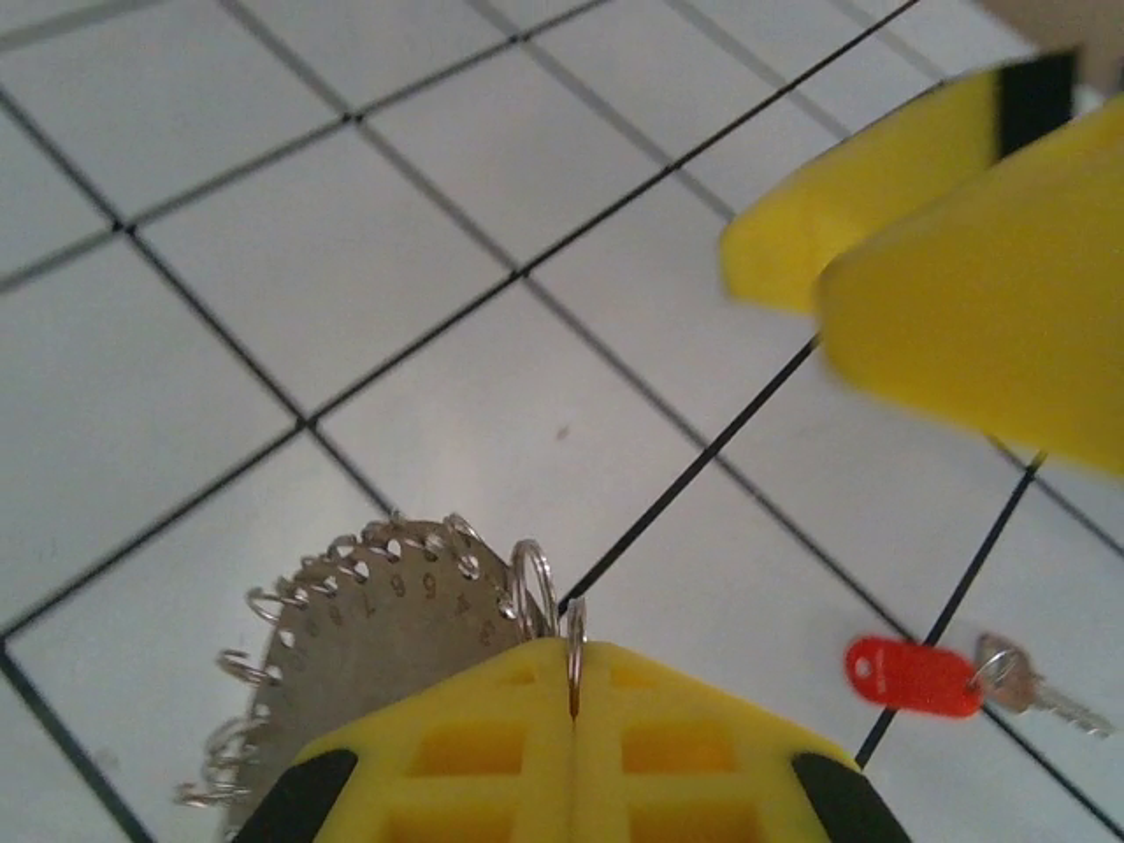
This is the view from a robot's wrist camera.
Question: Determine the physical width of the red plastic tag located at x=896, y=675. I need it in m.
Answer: roughly 0.022 m

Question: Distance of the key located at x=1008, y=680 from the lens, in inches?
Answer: roughly 9.4 in

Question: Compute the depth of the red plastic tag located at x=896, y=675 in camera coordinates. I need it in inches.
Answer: roughly 9.0 in

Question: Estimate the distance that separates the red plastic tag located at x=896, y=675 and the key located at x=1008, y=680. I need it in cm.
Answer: roughly 4.6 cm

